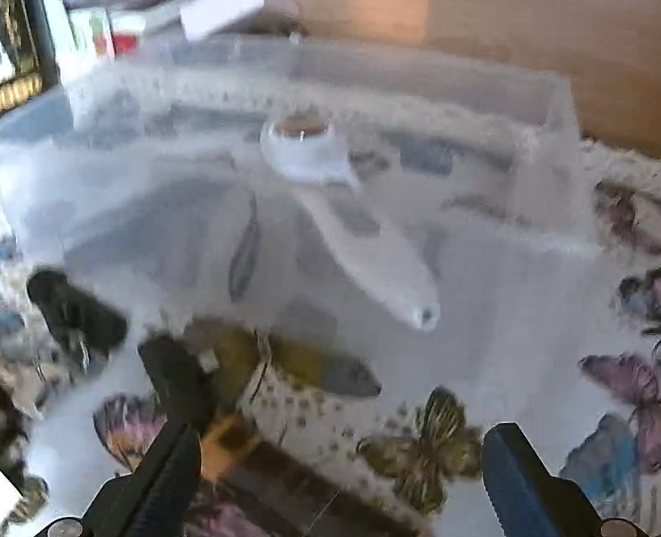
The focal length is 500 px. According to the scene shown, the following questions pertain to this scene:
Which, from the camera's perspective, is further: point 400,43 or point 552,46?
point 400,43

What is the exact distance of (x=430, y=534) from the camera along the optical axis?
0.423 ft

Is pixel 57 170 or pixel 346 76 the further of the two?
pixel 346 76

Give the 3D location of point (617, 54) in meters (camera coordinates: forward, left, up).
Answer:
(0.312, -0.217, 0.169)

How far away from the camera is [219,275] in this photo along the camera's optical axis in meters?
0.21

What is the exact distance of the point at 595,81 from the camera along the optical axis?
33.2 cm

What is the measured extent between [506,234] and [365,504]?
0.08 meters

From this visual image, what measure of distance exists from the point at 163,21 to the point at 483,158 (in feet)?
0.86

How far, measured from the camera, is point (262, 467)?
0.453 ft

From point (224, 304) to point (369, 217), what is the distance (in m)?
0.07

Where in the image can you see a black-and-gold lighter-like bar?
(328,501)

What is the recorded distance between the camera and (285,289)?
8.21 inches

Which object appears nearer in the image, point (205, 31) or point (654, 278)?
point (654, 278)

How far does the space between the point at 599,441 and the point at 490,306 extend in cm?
7.2

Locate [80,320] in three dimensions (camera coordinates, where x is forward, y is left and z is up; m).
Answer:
(0.187, 0.103, -0.020)

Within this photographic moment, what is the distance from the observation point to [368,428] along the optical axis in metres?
0.16

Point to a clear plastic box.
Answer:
[158, 178]

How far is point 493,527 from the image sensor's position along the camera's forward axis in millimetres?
129

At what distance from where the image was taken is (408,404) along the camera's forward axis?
0.16 meters
